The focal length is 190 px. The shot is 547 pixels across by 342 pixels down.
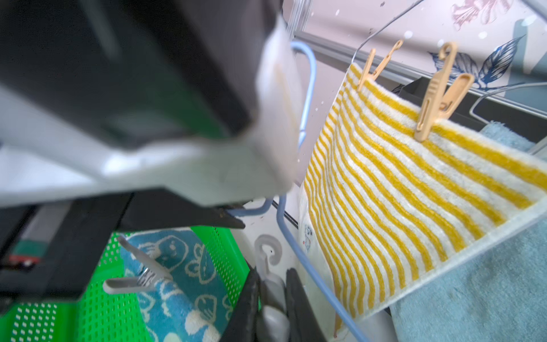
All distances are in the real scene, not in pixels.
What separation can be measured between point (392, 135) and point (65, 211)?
25.9 cm

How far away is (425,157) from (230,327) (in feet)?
0.67

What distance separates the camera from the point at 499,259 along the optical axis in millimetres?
233

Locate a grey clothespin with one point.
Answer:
(267, 254)

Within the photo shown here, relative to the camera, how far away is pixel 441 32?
0.41 meters

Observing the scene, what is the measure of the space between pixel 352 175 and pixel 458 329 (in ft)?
0.79

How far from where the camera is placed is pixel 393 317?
0.33m

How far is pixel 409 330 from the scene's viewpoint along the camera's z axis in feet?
1.00

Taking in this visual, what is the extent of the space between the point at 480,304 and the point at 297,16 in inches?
28.55

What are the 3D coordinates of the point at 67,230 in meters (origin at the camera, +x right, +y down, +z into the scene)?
(-0.064, 0.018, 0.060)

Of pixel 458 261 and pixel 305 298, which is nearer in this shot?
pixel 305 298

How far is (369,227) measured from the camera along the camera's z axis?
238 millimetres

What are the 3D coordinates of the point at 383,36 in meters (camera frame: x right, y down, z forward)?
(0.283, -0.312, 0.486)

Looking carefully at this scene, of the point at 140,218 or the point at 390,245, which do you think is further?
the point at 390,245

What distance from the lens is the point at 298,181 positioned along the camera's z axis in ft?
2.47

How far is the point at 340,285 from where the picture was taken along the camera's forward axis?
0.28 m

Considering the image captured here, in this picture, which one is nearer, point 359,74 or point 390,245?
point 390,245

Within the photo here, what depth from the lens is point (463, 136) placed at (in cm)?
15.2
